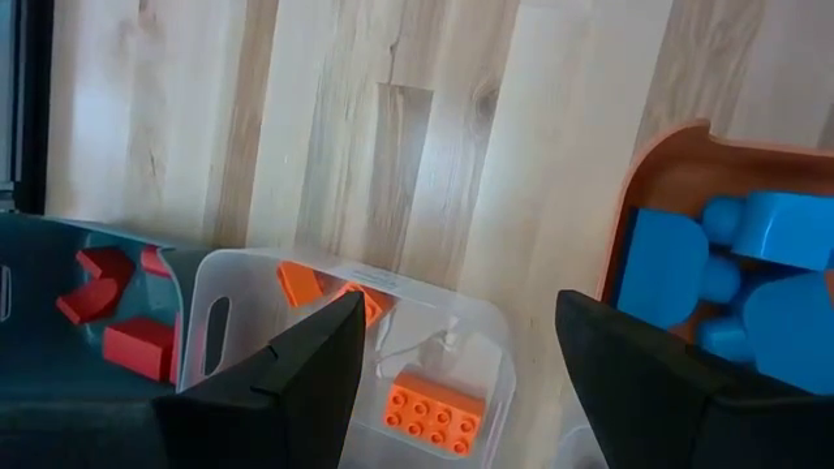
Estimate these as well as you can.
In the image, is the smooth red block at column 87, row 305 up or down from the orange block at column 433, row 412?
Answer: up
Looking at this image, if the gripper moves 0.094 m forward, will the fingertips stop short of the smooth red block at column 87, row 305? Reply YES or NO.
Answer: YES
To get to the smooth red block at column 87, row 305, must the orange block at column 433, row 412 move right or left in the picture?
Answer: left
